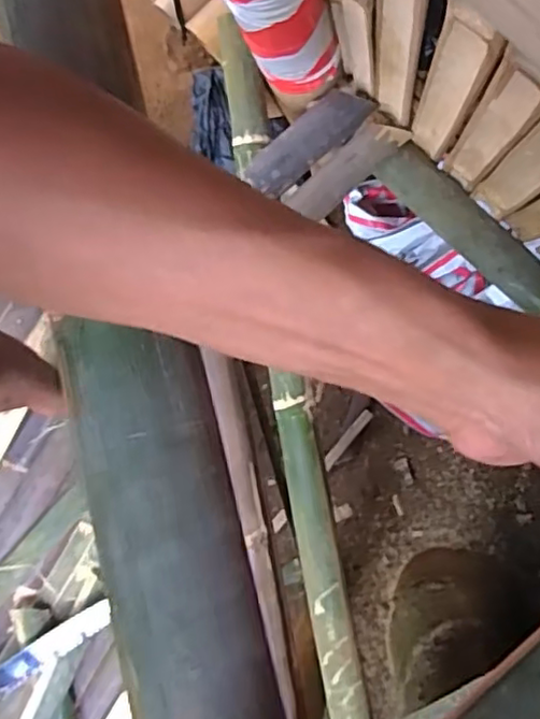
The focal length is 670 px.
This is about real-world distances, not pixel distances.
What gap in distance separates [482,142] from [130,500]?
56.2 cm

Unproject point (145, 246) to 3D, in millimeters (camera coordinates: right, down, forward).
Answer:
(-37, -37, 213)

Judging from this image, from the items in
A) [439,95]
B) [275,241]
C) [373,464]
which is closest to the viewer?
[275,241]

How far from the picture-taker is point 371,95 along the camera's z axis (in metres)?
0.834

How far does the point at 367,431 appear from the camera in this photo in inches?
62.77

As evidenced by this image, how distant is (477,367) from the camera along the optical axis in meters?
0.207

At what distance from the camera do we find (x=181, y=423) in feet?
0.913

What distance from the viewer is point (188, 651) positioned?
0.274 m

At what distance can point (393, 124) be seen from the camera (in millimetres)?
839

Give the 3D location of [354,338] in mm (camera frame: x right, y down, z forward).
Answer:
(29, -9, 220)

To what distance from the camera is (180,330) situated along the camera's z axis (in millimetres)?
238

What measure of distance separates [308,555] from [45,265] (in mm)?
723

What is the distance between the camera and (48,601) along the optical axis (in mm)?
1023

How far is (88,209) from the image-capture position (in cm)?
20.9

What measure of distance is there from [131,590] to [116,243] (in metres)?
0.132

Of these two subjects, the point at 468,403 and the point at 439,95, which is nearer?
the point at 468,403

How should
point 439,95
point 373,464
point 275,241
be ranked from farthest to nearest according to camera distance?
point 373,464, point 439,95, point 275,241

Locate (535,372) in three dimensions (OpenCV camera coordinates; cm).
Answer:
(8.4, 0.3, 20.4)

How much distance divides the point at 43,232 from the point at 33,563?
898 mm

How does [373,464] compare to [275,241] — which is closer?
[275,241]

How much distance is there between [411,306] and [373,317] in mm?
13

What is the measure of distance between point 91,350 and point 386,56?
552 mm
